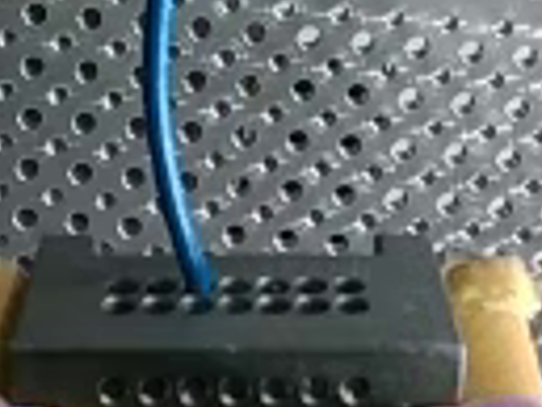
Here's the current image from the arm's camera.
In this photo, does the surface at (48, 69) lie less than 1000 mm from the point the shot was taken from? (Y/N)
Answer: Y
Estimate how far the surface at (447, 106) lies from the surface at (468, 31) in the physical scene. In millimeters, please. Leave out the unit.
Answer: 29
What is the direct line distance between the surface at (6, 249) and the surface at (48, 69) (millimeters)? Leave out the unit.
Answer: 74
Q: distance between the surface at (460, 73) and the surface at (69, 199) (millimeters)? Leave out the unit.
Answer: 153
